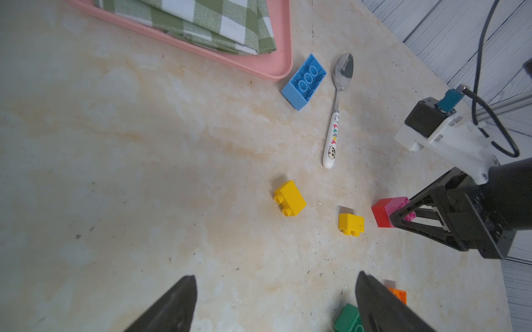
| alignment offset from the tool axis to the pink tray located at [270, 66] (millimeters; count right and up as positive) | (-2, +98) |
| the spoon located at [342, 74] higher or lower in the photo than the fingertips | higher |
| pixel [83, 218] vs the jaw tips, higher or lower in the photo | higher |
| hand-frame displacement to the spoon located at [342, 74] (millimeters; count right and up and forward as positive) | (+107, +90, +257) |
